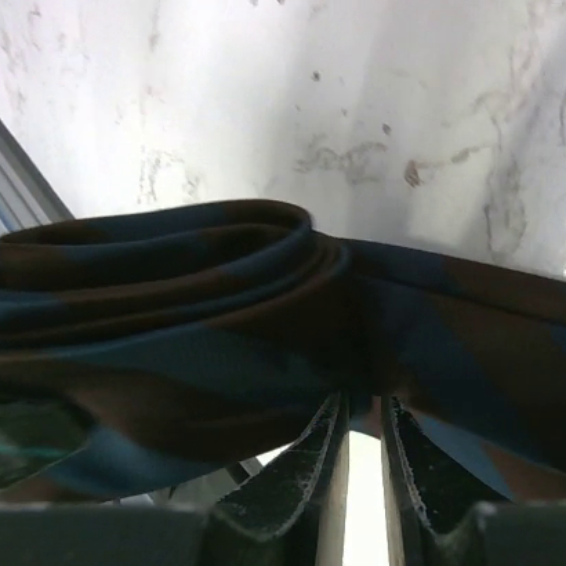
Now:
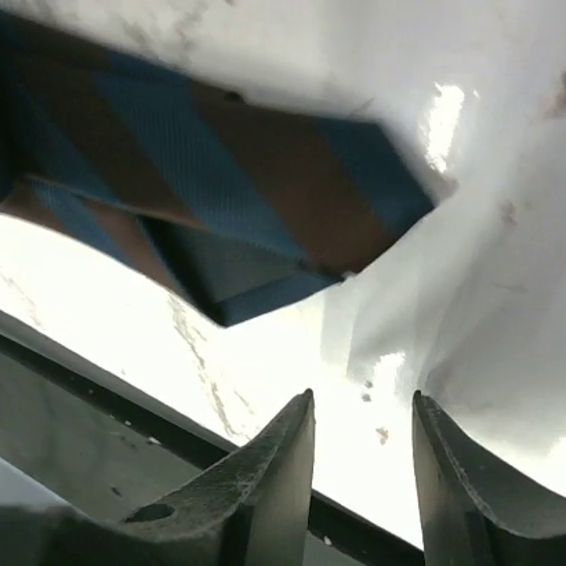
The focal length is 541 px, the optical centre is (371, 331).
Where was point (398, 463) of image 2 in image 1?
out of view
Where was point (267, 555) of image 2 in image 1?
on the gripper
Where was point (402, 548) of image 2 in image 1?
out of view
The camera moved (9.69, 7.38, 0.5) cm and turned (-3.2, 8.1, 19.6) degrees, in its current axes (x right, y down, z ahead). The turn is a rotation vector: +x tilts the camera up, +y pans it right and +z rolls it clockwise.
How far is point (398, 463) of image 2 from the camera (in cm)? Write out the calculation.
In image 1: out of view, so can't triangulate
Estimated depth ≈ 17.1 cm
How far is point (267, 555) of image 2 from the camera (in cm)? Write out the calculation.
In image 1: it moves with the camera, so can't triangulate
Estimated depth ≈ 8.5 cm
